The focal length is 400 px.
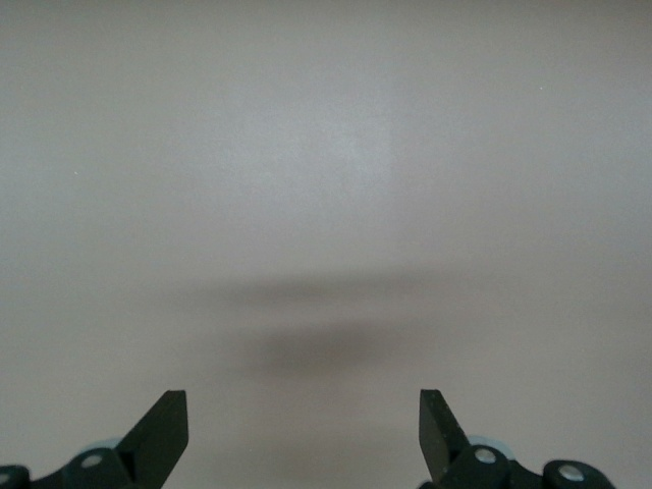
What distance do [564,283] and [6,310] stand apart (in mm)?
688

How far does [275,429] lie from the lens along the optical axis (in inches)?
19.79

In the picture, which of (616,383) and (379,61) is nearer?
(379,61)

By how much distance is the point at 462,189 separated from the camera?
0.471m

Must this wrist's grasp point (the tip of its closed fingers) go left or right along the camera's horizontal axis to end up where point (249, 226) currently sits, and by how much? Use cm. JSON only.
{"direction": "left", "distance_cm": 8.5}

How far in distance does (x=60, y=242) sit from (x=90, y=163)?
0.337 ft

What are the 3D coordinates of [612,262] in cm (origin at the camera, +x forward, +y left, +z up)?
(48.4, -35.1, -1.7)

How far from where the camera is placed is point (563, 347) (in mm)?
496

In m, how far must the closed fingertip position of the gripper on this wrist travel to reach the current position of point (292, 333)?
0.328

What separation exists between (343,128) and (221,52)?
163 mm

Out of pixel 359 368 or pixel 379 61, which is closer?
pixel 379 61

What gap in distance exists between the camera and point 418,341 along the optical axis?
0.492 metres

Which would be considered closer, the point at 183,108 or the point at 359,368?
the point at 183,108

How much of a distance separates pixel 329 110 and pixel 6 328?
47.4 cm

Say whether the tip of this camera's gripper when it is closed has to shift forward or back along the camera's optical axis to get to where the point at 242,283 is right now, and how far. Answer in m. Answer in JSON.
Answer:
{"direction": "forward", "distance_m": 0.315}

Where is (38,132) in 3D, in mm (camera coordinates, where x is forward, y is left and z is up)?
(454, 338, 135)

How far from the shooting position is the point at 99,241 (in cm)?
47.1

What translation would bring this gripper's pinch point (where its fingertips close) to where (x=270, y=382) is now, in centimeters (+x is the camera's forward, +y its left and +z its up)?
(33.1, 6.3, -10.6)

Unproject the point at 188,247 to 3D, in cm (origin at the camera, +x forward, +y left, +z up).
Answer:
(47.3, 16.8, 0.2)

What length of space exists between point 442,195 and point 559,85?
0.610ft

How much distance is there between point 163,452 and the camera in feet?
0.425

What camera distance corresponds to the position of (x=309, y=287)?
48.2 cm

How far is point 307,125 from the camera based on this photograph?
45.8 centimetres

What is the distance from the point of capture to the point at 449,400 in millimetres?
502

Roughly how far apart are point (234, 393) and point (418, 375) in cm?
23.2
